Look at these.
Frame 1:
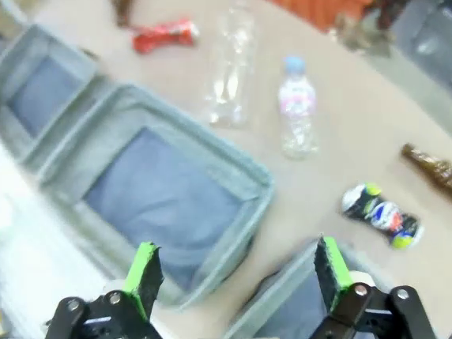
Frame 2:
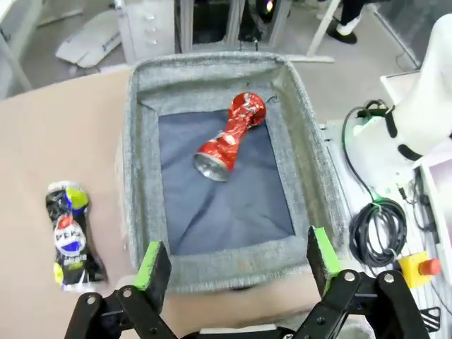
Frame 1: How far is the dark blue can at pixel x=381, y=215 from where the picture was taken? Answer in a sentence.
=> It's roughly 37.7 centimeters from the lens.
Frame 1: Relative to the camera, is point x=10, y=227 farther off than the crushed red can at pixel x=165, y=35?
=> Yes.
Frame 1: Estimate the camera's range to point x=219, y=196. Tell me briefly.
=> Maybe 44.2 centimeters.
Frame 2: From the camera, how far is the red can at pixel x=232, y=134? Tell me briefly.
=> Close to 32.2 centimeters.
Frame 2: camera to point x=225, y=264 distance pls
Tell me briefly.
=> Maybe 29.3 centimeters.
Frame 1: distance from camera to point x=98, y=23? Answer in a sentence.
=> Its depth is about 56.3 centimeters.
